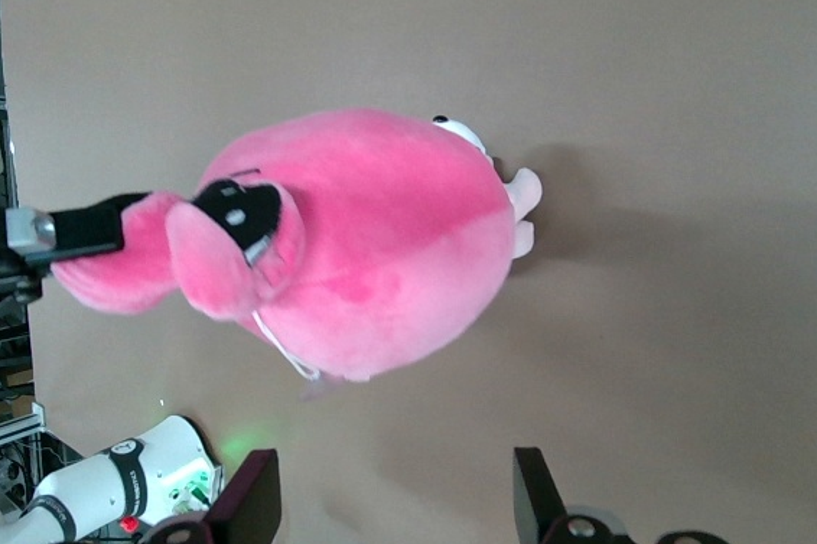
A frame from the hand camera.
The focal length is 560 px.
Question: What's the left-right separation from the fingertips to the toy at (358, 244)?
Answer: About 2.7 cm left, I think.

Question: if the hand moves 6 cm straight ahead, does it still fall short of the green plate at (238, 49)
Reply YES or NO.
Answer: I can't tell, because I don't see any green plate.

